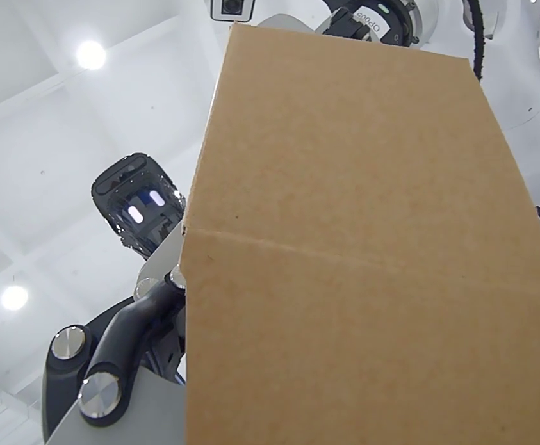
Give me the depth of the point at column 34, row 340.
A) 27.6 ft
B) 13.5 ft
C) 3.2 ft
D) 6.6 ft
B)
Which is further into the scene, the point at column 451, row 47 or the point at column 63, row 80?
A) the point at column 451, row 47
B) the point at column 63, row 80
B)
I want to know how far the point at column 477, row 298 is from the camera.
A) 0.9 ft
B) 0.4 ft
C) 2.1 ft
D) 0.2 ft
D)
Find the distance between the point at column 26, row 345 and the camera.
A) 9.4 ft
B) 13.4 ft
C) 19.0 ft
B)
Checking: how far is the point at column 66, row 262 from my camera right now?
A) 19.2 ft
B) 12.7 ft
B)
what is distance between the point at column 349, row 180 and the point at column 63, row 80
A) 53.6 ft
B) 13.5 ft
C) 106.9 ft
D) 26.9 ft
B)
How far is the point at column 349, row 180 from me, looking through this camera?
A) 0.1 ft
B) 0.2 ft
C) 0.5 ft
D) 0.3 ft
B)
